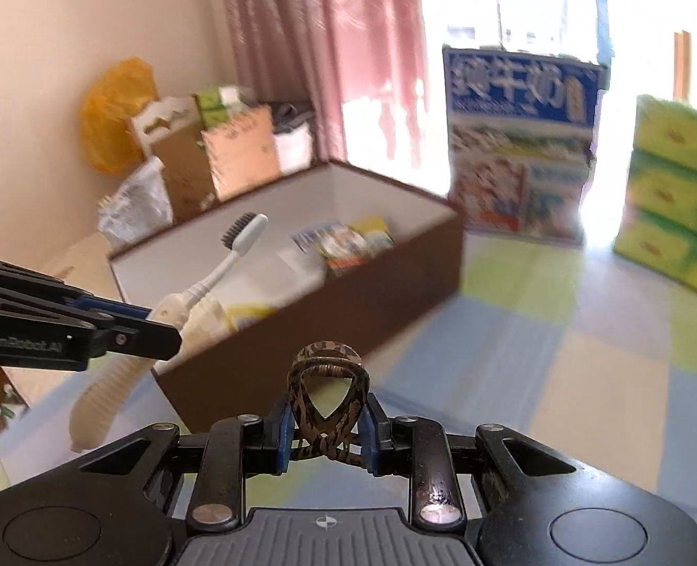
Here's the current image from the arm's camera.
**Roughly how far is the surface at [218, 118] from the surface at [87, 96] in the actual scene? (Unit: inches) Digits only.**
23.7

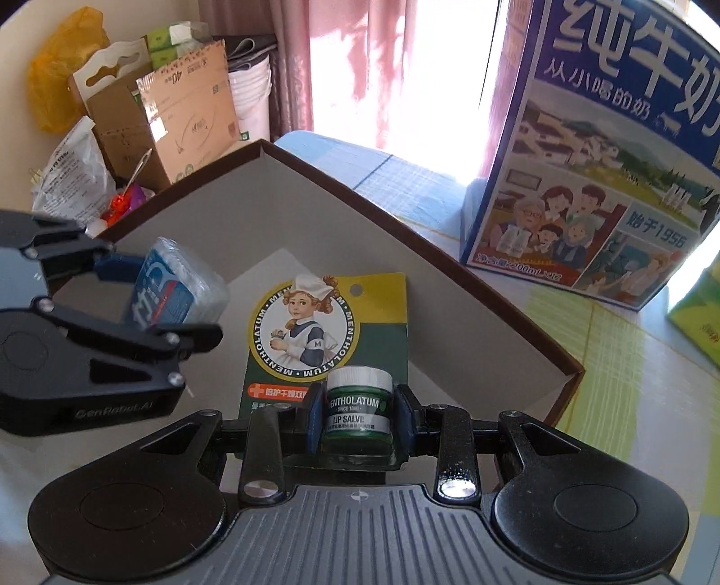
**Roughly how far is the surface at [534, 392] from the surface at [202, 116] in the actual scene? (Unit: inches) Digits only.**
44.0

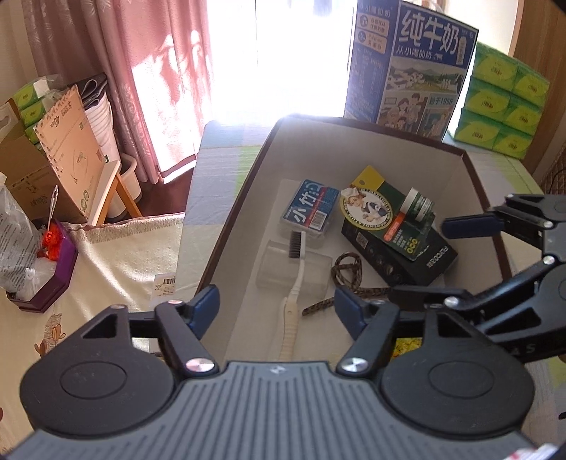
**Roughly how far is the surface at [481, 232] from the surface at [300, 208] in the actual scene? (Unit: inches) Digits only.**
8.0

